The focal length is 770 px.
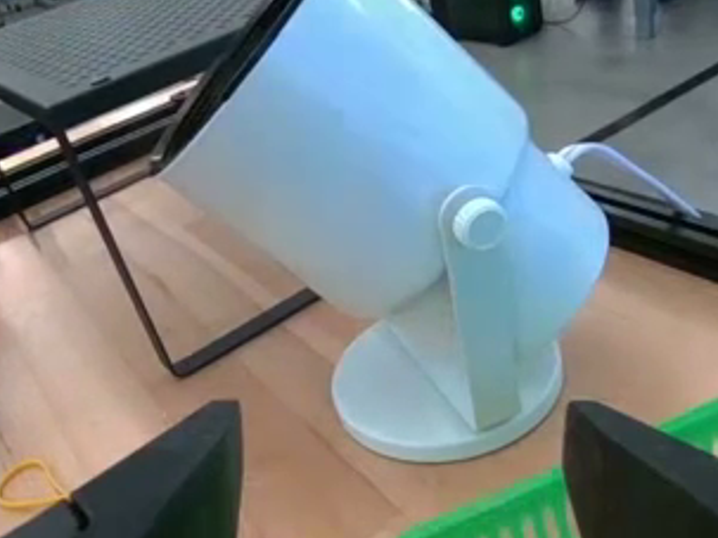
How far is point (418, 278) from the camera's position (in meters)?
0.261

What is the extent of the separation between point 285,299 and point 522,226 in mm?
217

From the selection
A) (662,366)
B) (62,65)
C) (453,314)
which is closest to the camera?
(453,314)

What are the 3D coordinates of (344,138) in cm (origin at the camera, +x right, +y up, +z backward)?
(-0.4, 3.9, -23.7)

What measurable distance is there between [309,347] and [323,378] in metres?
0.031

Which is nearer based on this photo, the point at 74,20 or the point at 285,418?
the point at 285,418

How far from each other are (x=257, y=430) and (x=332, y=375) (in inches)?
1.86

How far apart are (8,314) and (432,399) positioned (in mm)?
332

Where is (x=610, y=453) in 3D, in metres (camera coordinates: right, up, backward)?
(0.030, -0.022, -0.092)

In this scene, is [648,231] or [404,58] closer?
[404,58]

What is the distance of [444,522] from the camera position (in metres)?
0.210

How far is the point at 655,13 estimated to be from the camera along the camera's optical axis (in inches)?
120.33

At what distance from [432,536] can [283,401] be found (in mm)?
171

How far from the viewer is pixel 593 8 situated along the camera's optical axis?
3507 mm

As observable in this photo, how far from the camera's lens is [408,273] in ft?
0.855

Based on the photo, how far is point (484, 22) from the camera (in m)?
3.343

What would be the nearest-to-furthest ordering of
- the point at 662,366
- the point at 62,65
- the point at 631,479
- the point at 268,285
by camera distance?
the point at 631,479 → the point at 662,366 → the point at 62,65 → the point at 268,285

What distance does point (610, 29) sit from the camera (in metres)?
3.202

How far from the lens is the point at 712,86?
249.9 cm

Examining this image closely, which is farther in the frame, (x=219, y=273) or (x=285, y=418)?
(x=219, y=273)

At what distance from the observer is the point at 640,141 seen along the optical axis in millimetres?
2286

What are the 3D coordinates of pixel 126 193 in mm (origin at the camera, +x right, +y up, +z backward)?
(-201, 65, -665)

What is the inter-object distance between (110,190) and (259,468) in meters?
0.418
